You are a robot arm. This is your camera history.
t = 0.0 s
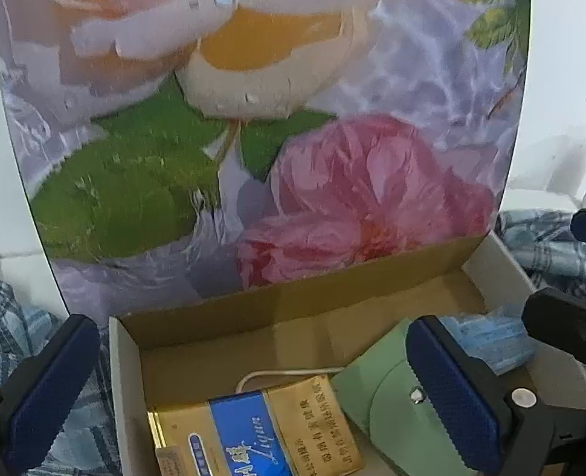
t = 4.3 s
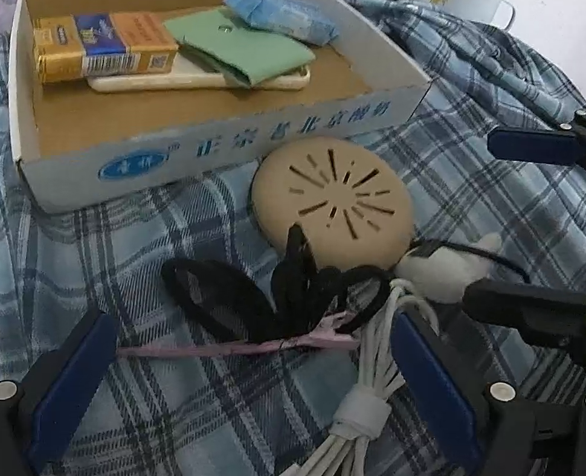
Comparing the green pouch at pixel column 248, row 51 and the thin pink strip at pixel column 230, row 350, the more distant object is the green pouch.
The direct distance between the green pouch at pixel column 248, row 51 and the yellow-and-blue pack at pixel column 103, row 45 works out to 9.0 centimeters.
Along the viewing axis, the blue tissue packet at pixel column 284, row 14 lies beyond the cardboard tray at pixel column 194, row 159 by 6.4 centimeters.
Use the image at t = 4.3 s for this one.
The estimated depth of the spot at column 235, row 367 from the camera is 13.3 centimeters.
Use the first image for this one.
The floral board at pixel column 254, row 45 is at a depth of 14.4 centimeters.
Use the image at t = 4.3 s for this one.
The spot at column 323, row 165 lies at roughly 18.0 centimeters from the camera.
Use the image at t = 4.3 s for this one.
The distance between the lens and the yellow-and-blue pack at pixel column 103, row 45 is 16.6 centimeters.
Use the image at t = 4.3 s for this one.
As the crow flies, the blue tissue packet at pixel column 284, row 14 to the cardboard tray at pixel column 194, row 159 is 14.2 centimeters.
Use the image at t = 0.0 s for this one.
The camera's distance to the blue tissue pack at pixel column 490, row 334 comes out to 17.7 centimeters.
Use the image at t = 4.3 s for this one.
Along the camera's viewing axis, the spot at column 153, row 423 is 10.3 centimeters out.
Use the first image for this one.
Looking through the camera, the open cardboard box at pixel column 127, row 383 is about 14.5 centimeters away.
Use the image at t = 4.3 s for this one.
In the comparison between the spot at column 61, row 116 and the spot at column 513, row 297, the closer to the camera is the spot at column 513, row 297.
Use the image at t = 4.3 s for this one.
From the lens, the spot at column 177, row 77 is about 19.7 centimeters away.
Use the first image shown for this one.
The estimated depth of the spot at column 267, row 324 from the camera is 20.7 centimeters.
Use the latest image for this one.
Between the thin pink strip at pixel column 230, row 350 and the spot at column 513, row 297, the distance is 9.5 centimeters.
